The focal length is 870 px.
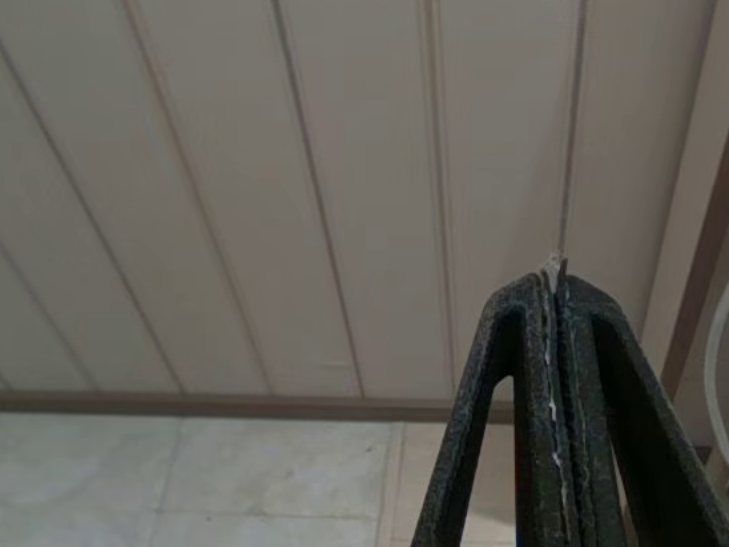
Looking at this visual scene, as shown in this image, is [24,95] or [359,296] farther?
[359,296]

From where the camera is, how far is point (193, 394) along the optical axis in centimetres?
118.5

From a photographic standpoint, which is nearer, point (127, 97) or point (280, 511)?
point (127, 97)

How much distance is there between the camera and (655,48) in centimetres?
70.0

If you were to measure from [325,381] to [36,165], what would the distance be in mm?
437

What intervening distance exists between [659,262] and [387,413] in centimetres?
44.2

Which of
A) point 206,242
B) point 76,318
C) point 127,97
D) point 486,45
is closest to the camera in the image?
point 486,45

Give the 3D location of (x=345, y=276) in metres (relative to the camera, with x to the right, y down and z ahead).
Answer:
(-0.018, 0.005, 0.972)

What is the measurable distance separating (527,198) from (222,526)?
22.58 inches

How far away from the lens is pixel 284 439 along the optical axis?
3.828ft

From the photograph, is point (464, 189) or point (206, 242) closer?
point (464, 189)

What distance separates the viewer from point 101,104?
2.698 ft

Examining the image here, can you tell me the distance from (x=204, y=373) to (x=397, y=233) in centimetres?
37.7

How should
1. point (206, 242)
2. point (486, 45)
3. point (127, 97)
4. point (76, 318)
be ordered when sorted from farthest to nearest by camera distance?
point (76, 318) > point (206, 242) > point (127, 97) > point (486, 45)

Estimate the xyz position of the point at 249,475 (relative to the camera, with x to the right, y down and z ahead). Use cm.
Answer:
(-14.6, 26.6, 113.6)

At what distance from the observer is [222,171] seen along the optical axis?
0.869m

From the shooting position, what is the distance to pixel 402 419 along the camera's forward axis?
1167 millimetres

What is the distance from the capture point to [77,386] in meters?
1.200

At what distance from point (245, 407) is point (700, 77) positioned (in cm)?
74.3

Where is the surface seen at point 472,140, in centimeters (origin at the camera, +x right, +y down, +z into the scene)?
(10.3, -12.1, 80.3)

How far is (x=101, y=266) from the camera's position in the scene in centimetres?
100.2

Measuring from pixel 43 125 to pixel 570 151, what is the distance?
1.600 feet

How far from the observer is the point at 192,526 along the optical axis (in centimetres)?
110.0
